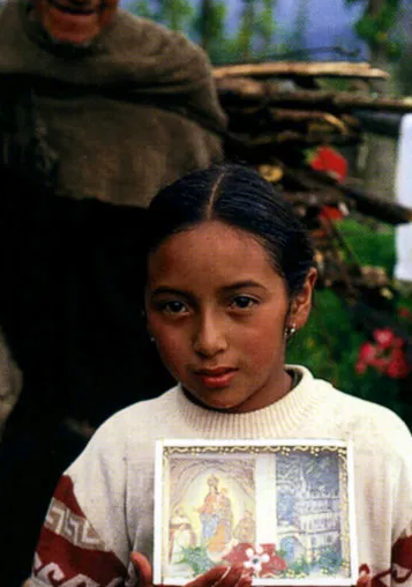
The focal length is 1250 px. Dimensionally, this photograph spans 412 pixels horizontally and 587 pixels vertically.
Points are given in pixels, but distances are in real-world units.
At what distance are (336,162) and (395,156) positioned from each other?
207 cm

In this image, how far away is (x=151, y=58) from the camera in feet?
8.40

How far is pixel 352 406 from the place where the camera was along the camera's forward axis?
1.70m

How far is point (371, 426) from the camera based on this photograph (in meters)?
1.68

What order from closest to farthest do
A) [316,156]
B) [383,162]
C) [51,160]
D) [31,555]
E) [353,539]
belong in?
[353,539] → [51,160] → [31,555] → [316,156] → [383,162]

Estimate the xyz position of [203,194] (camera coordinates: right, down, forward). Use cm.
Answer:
(0, -13, 163)

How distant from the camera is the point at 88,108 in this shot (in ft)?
8.39

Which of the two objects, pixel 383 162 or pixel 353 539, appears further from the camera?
pixel 383 162

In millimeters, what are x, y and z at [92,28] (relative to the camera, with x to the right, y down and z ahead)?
(-221, -517, 2428)

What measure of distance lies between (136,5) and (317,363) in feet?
11.5

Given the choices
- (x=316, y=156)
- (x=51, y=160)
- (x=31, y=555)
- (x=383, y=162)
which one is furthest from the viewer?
(x=383, y=162)

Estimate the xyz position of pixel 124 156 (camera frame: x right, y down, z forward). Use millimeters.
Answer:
(-168, -280, 2547)

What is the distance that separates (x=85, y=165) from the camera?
2.54m

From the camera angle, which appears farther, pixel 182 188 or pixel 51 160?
pixel 51 160

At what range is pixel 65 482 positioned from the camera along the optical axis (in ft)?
5.62

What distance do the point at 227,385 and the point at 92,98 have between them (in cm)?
112

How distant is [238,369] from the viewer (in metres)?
1.60

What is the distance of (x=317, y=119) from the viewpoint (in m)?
3.24

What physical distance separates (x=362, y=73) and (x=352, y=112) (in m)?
0.33

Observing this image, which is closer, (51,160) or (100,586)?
(100,586)

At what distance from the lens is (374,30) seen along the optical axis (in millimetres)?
5373

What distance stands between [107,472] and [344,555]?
36cm

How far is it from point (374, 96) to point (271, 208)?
1.67 m
